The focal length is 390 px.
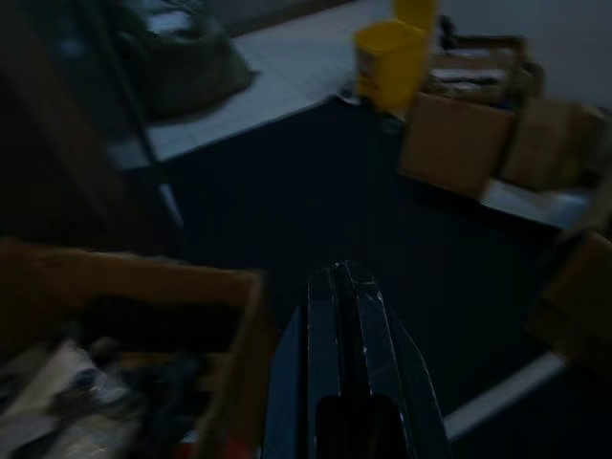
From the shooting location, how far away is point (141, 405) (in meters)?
0.39

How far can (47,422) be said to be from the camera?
1.239ft

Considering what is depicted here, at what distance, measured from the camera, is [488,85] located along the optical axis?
96.0cm

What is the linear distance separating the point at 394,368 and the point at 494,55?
110.4 cm

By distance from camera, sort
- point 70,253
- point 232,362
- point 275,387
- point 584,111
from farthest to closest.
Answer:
point 584,111 → point 70,253 → point 232,362 → point 275,387

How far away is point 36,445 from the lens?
36.0 cm

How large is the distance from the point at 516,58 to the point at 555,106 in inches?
6.96

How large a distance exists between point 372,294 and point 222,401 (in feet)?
0.92

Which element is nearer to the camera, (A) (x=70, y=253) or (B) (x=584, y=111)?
(A) (x=70, y=253)

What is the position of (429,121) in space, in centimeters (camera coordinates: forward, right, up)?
(104.2, 32.3, 28.7)

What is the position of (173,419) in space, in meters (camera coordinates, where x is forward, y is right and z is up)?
(0.382, -0.134, -0.188)

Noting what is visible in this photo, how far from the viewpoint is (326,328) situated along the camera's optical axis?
0.253 feet

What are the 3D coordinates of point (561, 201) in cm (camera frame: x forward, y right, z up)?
(92.5, 60.4, 6.6)

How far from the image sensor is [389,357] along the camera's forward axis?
69 millimetres

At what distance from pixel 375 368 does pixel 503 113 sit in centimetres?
103.1

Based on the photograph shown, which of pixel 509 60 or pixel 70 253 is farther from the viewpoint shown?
pixel 509 60

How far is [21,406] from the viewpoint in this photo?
15.94 inches

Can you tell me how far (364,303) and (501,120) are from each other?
1016 mm

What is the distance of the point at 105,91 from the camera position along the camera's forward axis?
0.79 meters

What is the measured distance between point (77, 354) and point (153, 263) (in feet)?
0.48

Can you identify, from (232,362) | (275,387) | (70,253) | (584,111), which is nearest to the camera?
(275,387)

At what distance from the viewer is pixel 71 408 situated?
1.265 ft

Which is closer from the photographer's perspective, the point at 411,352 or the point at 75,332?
the point at 411,352
